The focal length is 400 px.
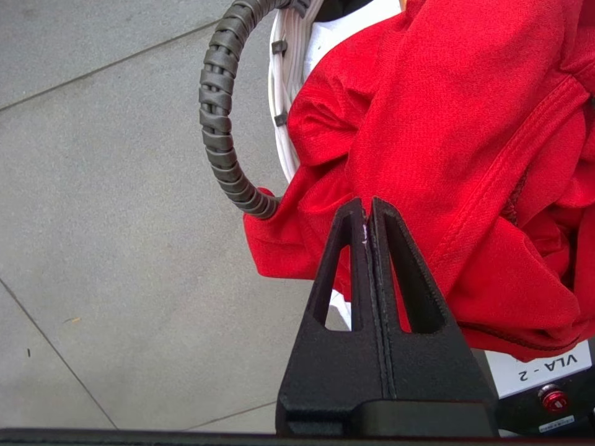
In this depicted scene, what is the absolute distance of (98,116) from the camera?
54.5cm

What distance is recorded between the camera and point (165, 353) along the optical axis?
0.680 meters

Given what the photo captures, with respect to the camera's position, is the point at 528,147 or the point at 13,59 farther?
the point at 13,59

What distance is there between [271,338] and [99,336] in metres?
0.271

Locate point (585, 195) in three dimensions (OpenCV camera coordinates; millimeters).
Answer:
(126, -12, 166)

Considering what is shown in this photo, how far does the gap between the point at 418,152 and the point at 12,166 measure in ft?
1.933

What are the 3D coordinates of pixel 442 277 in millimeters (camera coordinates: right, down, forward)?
(58, 22, 156)

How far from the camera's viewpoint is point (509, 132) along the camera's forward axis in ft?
0.510

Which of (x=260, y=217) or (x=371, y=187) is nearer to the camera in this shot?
(x=371, y=187)

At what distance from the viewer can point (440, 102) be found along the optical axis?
153mm

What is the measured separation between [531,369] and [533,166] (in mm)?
321

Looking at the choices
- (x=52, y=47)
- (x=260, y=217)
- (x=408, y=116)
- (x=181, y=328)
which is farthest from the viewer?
(x=181, y=328)

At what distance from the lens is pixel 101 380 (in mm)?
693

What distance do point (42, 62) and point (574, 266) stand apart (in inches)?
23.56

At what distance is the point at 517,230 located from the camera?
155 millimetres

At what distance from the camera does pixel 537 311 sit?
0.160 meters

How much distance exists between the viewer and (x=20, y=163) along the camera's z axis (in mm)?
563

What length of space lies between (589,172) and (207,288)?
556 millimetres

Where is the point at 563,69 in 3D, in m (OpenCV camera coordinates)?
(0.110, -0.063, 0.157)

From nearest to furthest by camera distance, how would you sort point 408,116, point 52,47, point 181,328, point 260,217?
1. point 408,116
2. point 260,217
3. point 52,47
4. point 181,328

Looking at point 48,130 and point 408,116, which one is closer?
point 408,116

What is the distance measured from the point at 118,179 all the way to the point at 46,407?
43.7 cm

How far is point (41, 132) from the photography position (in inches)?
21.64
